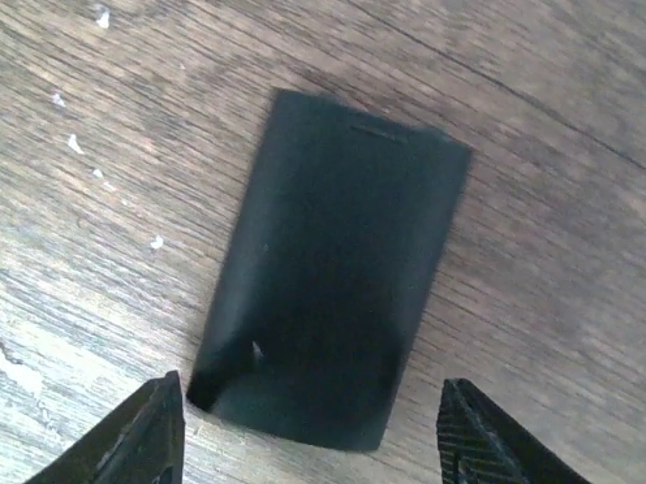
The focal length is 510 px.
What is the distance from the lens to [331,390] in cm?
8.4

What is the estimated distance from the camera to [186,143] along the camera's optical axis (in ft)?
0.328

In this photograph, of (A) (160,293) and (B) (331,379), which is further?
(A) (160,293)

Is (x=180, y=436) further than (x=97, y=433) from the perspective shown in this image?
Yes

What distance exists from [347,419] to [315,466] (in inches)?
1.28

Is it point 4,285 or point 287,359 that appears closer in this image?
point 287,359

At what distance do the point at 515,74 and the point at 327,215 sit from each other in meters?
0.051

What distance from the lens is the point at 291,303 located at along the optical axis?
8.2 centimetres

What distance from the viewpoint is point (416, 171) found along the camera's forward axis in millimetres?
81

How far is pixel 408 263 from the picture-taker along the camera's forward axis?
3.30 inches

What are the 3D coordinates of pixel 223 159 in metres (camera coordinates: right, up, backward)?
(-0.020, 0.017, -0.101)

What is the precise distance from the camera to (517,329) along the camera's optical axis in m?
0.108

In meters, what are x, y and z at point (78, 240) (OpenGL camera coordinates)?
(-0.050, 0.000, -0.103)

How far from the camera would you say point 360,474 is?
11.2 centimetres

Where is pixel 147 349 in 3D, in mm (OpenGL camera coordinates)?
(-37, -22, -106)

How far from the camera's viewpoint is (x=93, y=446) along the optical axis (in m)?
0.067

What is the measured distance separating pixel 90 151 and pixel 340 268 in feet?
0.187

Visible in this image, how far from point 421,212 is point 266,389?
39 mm

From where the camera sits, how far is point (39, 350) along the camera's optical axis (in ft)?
0.348
